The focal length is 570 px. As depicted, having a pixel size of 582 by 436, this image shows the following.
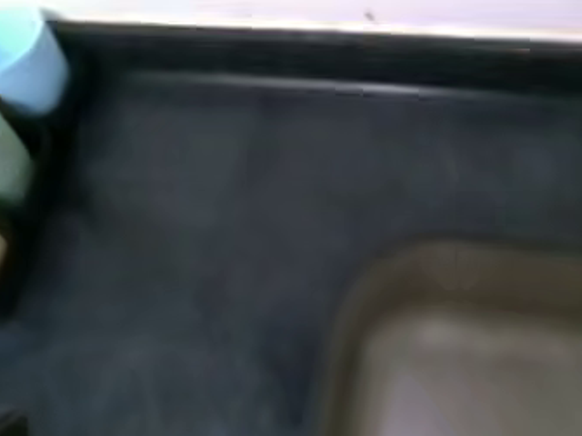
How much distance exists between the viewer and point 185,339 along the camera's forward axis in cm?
43.9

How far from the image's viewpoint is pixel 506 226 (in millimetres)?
444

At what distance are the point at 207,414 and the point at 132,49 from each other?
335 millimetres

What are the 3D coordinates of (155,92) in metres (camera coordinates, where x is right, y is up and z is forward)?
(-0.127, 0.117, 0.547)

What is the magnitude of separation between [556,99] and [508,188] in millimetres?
95

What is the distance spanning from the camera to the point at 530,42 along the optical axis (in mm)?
462

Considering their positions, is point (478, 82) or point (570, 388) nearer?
point (570, 388)

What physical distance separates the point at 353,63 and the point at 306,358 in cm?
25.8

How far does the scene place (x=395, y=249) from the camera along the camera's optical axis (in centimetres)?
44.8

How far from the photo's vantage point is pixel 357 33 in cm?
49.0

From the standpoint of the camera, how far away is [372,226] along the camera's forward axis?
1.503 ft

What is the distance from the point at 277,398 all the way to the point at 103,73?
355 mm

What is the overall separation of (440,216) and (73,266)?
305 millimetres

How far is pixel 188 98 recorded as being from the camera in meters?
0.539

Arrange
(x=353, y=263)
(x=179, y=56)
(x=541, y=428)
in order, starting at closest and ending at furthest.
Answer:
1. (x=541, y=428)
2. (x=353, y=263)
3. (x=179, y=56)

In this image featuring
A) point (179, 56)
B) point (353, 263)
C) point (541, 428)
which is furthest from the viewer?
point (179, 56)

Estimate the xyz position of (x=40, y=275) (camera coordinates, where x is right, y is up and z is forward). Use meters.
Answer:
(-0.209, -0.048, 0.478)

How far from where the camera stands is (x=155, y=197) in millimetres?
497

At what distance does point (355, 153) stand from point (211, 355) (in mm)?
206

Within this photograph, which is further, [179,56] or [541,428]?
[179,56]

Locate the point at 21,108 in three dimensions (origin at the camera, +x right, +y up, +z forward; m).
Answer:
(-0.233, 0.094, 0.504)

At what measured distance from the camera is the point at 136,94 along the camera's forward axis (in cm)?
55.1

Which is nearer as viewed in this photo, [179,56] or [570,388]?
[570,388]
